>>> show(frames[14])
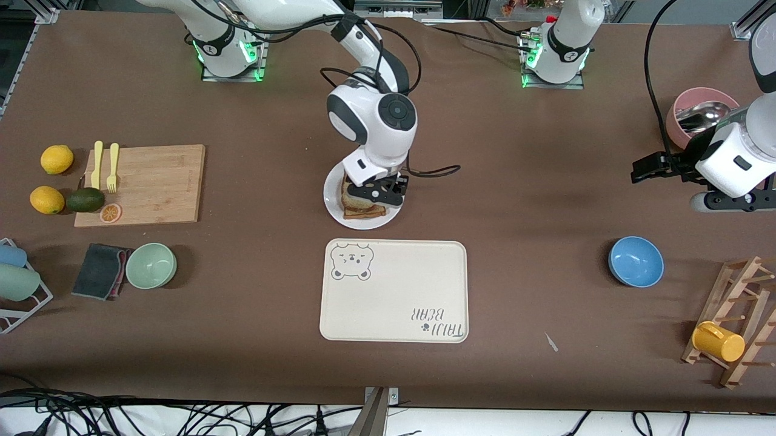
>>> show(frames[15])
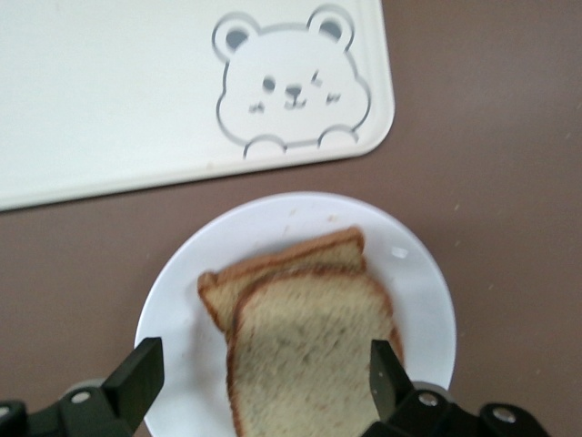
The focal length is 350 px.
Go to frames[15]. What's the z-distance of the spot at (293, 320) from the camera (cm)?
20.9 centimeters
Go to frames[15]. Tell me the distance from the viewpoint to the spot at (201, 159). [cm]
25.3 centimeters
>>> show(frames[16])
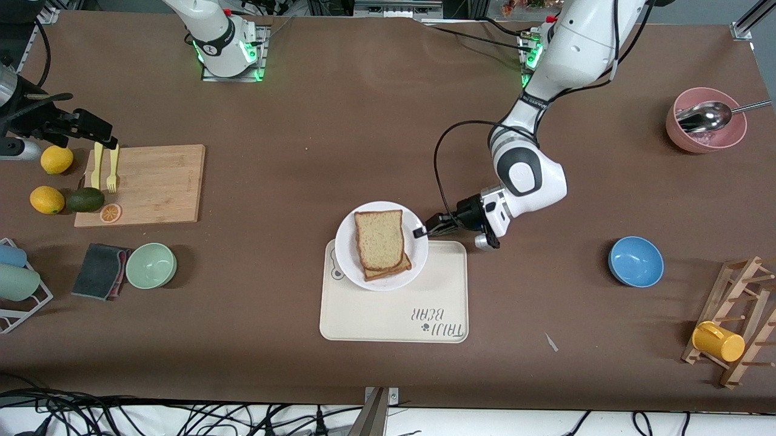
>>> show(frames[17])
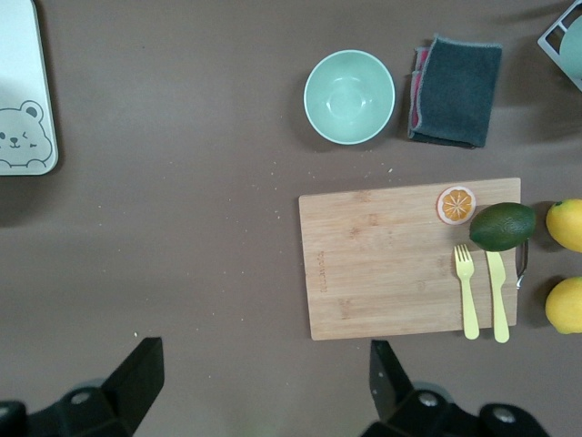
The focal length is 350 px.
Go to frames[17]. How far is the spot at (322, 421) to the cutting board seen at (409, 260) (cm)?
33.2 centimeters
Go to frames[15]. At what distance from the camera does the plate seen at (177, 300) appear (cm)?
22.8 centimeters
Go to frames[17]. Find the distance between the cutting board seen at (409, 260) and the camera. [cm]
54.3 centimeters
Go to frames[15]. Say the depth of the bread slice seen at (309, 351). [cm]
21.0 centimeters
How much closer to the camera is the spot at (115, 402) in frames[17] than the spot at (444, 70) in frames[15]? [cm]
16.9 centimeters
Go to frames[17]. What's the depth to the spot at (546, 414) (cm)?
59.9 centimeters
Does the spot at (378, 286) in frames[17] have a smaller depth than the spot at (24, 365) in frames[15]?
no
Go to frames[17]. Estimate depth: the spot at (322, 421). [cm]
62.2 centimeters
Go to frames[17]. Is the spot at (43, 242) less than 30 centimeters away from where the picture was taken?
no
